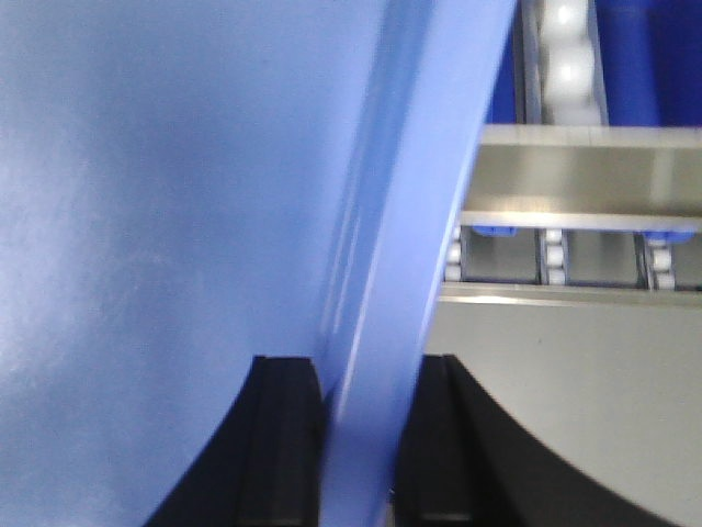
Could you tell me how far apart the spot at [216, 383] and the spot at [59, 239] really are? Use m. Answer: Roughly 0.066 m.
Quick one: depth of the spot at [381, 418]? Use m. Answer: I'd say 0.095 m.
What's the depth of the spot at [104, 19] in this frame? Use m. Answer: Roughly 0.167 m.
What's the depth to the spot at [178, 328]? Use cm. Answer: Close to 17.0 cm.
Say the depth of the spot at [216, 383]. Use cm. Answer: Somewhere near 17.1 cm.
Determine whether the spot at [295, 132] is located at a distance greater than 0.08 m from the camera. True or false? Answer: true
